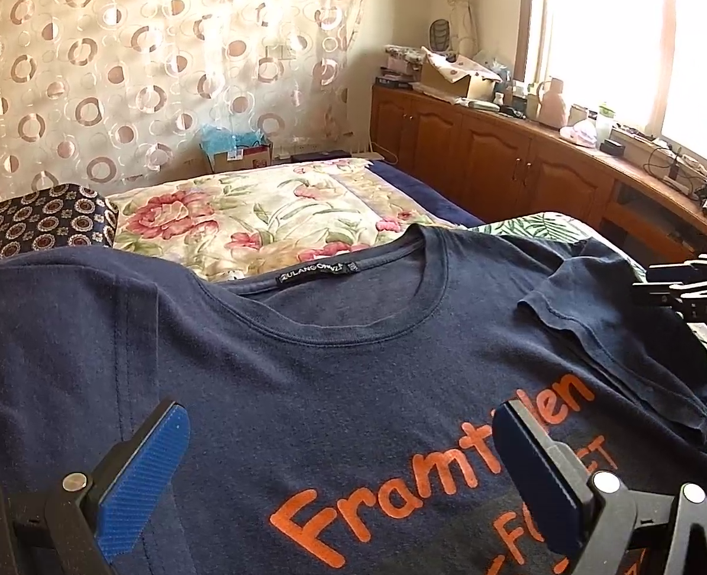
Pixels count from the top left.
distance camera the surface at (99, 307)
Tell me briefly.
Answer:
Roughly 13.4 centimeters from the viewpoint.
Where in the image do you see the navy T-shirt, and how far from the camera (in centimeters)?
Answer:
(289, 379), 18.2 centimeters
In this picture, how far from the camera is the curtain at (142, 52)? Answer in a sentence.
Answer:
I'd estimate 119.0 centimeters.
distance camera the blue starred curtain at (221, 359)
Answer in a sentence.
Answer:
I'd need a view that shows the blue starred curtain, and this one doesn't.
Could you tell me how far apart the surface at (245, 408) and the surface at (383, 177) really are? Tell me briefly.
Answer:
Close to 113.9 centimeters.
